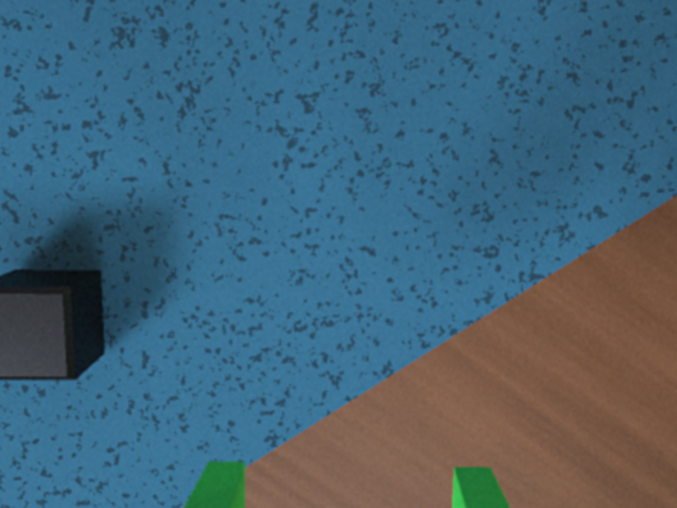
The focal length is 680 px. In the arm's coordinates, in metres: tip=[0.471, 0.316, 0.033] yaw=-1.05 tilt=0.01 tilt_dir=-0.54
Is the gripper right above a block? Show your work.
Block: pixel (38, 323)
Spot straight below the gripper: (348, 386)
Offset right in the picture ~ -0.060 m
Offset up in the picture ~ 0.018 m
Picture right, in the arm's axes = (cos(yaw), sin(yaw)) = (cos(-1.05), sin(-1.05)) = (0.498, -0.867)
Picture up, in the arm's axes = (-sin(yaw), cos(yaw)) = (0.867, 0.498)
Move = offset right * picture right + offset up * picture up = -0.060 * (0.498, -0.867) + 0.018 * (0.867, 0.498) = (-0.014, 0.061) m
Target = tip + move = (0.471, 0.316) + (-0.014, 0.061) = (0.457, 0.377) m
Length of the move = sqrt((-0.014)**2 + 0.061**2) = 0.063 m
Lined up (within 0.02 m)? 0.063 >= 0.02, so no
